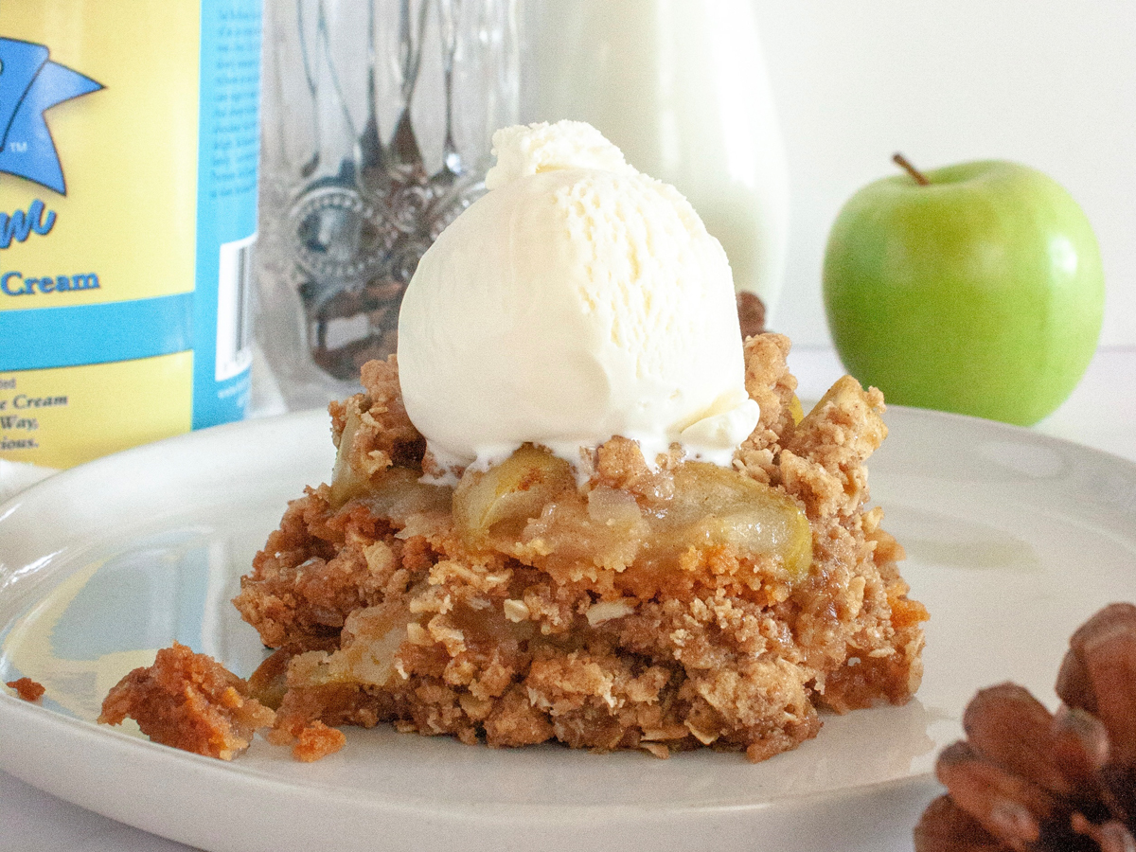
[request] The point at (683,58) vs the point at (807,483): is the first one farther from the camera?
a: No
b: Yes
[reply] b: Yes
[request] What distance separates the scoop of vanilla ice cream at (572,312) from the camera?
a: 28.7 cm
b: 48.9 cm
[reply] a: 28.7 cm
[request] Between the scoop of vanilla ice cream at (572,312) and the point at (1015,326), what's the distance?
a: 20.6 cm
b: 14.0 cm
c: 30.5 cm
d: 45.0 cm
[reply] a: 20.6 cm
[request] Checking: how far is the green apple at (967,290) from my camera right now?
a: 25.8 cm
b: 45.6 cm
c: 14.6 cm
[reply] b: 45.6 cm
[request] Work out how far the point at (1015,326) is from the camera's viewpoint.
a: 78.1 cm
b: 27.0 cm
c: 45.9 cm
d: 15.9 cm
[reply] c: 45.9 cm
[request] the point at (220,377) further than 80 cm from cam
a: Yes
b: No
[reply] b: No
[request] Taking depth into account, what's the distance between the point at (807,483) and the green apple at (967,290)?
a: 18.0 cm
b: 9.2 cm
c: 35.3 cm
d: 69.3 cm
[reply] a: 18.0 cm
